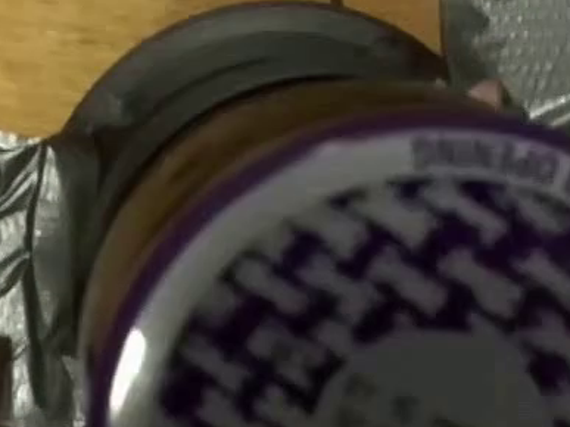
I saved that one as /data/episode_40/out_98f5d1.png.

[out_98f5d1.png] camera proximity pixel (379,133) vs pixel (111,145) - pixel (379,133)
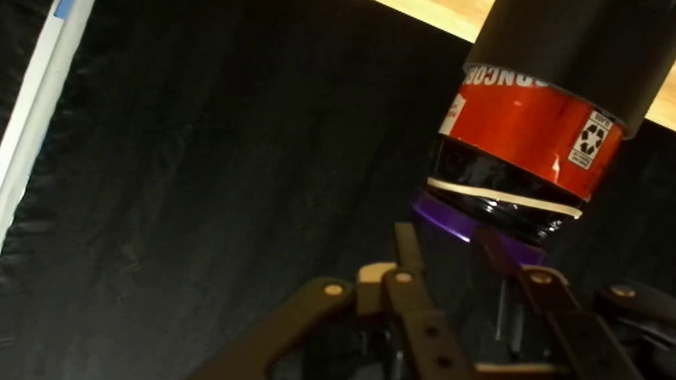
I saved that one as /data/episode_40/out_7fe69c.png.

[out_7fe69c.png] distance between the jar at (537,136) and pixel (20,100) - 83.4 centimeters
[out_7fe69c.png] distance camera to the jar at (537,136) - 18.2 centimeters
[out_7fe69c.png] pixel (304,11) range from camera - 66.8 centimeters
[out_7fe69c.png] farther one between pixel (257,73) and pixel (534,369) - pixel (257,73)
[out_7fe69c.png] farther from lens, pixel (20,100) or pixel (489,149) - pixel (20,100)
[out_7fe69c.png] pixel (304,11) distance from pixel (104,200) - 43.8 centimeters
